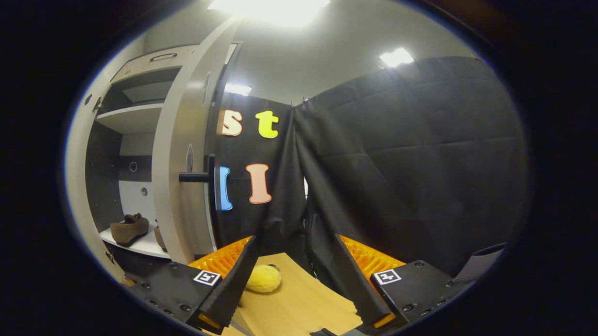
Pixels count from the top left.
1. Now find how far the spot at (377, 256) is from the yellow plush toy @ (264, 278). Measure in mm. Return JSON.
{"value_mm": 611}
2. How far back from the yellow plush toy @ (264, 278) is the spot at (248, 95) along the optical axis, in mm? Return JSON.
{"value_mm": 664}
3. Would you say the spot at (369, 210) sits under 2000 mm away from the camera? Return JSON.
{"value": true}
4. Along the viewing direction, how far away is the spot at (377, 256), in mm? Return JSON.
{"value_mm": 89}
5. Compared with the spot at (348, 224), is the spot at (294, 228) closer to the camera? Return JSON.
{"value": false}
